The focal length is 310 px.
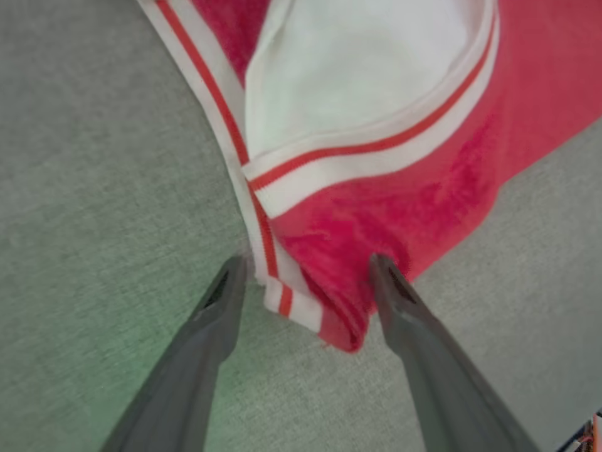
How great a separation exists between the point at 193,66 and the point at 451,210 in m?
0.121

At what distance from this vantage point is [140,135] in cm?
12.5

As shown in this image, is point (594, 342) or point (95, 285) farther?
point (594, 342)

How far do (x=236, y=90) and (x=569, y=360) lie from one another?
0.731 feet

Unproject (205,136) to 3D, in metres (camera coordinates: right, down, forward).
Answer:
(-0.039, -0.037, 0.128)

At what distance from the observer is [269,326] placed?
5.20 inches

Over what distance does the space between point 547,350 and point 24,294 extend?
245 millimetres

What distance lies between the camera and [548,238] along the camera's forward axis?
0.154 m

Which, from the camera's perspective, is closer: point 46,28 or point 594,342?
point 46,28

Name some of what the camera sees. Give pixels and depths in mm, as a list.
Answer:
- garment (413, 200): 128 mm

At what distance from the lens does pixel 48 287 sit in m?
0.120

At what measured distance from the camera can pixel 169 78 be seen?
0.415 feet

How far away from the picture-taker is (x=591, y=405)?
179 mm

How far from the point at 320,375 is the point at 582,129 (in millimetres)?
180

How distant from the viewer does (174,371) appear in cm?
6.6

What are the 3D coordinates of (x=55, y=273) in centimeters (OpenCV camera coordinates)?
(-9.4, 1.8, 12.1)

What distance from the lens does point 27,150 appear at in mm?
119

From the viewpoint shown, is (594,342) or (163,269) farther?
(594,342)
